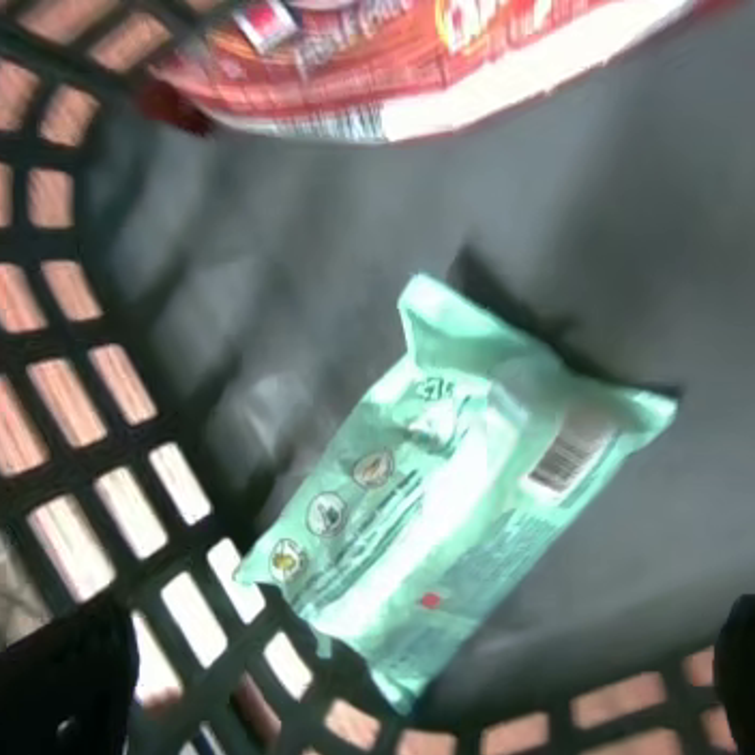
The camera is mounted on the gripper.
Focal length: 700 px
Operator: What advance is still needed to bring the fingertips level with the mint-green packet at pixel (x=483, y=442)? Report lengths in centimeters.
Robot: 8.9
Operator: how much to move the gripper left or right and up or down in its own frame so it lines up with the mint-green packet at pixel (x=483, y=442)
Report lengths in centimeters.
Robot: right by 1.7 and down by 2.2
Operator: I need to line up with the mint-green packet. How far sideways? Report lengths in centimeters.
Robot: right by 1.7
